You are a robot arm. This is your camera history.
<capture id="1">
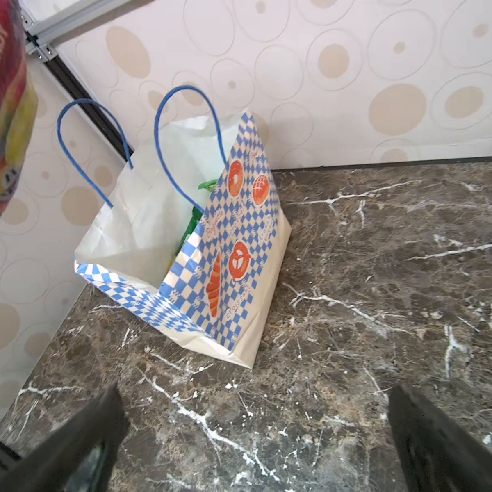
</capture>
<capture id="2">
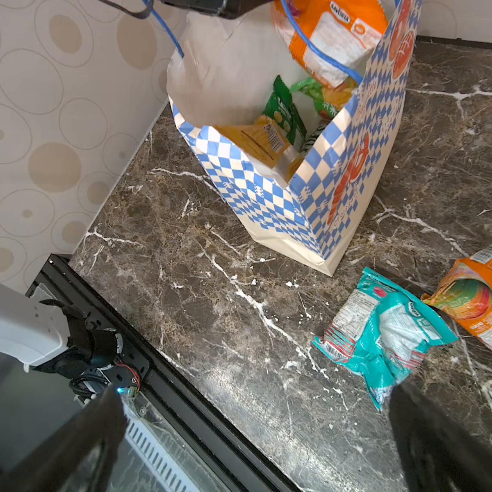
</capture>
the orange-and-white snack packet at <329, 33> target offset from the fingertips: Right by 6.7 centimeters, up by 13.8 centimeters, forward by 25.8 centimeters.
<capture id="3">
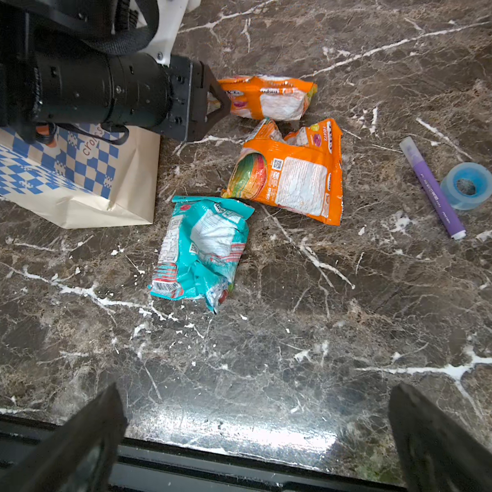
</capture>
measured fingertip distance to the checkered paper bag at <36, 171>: 30.5 centimeters.
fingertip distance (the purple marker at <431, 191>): 33.6 centimeters.
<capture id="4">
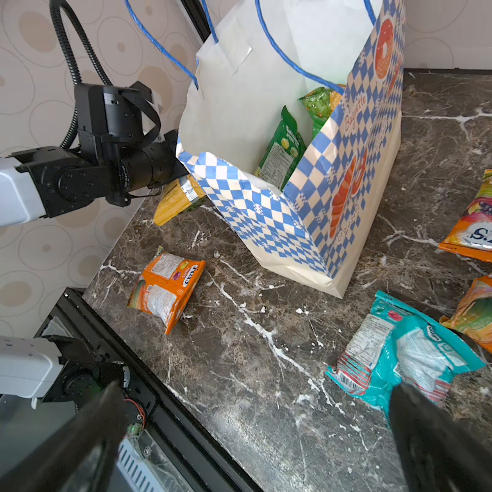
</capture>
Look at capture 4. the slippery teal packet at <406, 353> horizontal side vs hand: Right.
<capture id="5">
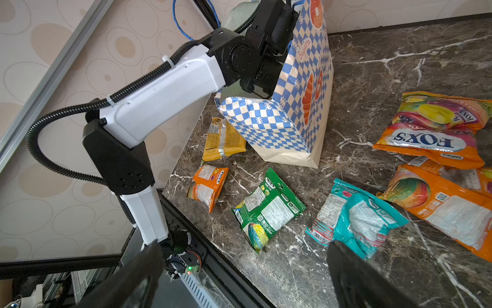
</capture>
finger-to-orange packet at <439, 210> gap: 35.4 centimeters.
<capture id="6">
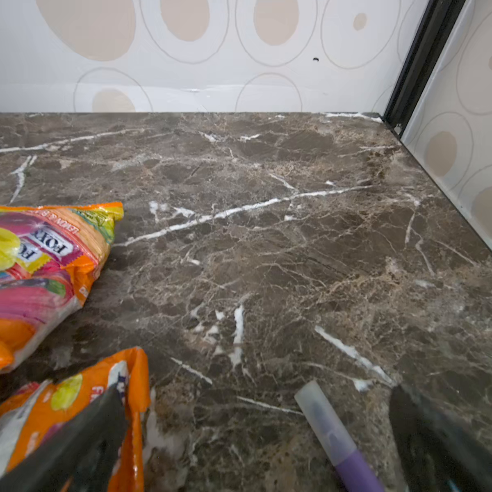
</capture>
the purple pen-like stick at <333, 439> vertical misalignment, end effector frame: Down by 6.0 centimeters.
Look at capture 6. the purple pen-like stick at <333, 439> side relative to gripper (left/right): Right.
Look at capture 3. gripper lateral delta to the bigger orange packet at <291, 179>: Right by 3.8 centimeters.
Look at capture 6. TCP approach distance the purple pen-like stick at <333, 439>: 2.3 centimeters.
